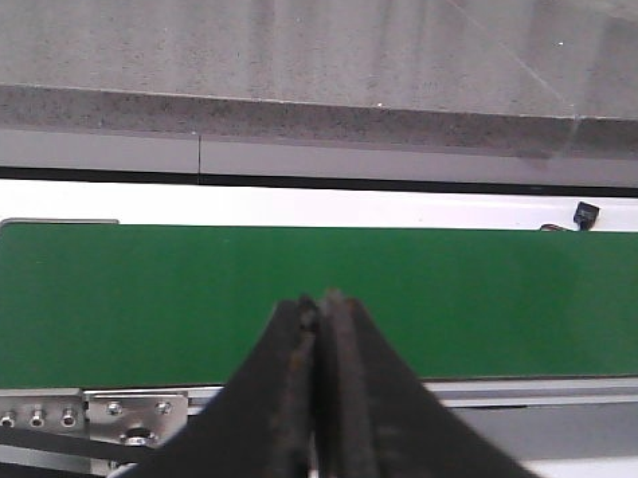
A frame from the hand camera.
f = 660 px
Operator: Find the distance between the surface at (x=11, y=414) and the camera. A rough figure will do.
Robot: About 333 millimetres
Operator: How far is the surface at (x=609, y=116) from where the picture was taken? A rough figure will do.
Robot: About 669 millimetres
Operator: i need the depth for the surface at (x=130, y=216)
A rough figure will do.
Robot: About 593 millimetres
